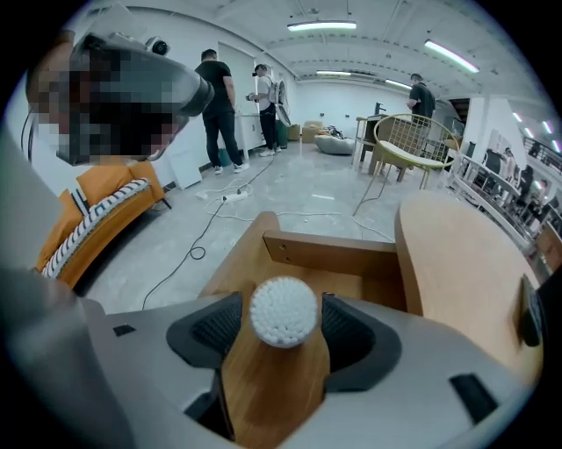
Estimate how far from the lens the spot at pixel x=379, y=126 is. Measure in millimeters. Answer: approximately 1047 millimeters
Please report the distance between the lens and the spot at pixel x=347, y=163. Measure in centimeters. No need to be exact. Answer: approximately 182 centimeters
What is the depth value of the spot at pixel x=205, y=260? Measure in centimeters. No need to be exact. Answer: approximately 63 centimeters
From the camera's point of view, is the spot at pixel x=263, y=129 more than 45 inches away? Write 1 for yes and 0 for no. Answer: 1
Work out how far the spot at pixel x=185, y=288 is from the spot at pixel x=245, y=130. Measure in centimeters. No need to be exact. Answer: approximately 239 centimeters
